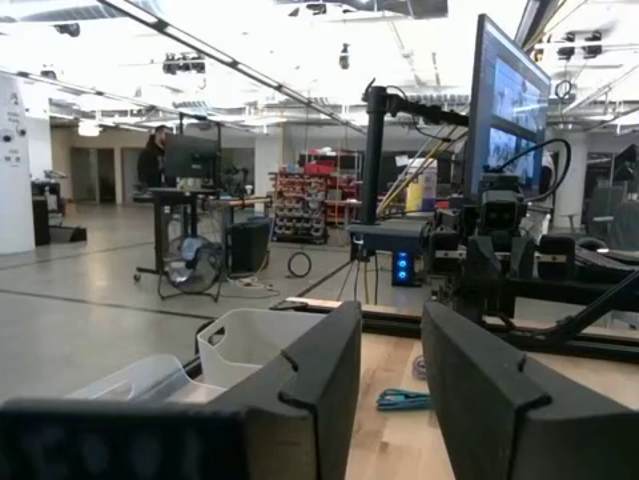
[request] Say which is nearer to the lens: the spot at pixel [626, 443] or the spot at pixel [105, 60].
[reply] the spot at pixel [626, 443]
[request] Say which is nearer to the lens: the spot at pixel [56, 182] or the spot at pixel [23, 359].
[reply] the spot at pixel [23, 359]
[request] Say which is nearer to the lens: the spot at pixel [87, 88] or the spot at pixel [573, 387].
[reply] the spot at pixel [573, 387]
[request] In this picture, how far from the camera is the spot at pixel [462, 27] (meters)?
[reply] about 4.76 meters
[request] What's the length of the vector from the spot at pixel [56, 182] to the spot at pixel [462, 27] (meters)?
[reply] about 5.46 meters
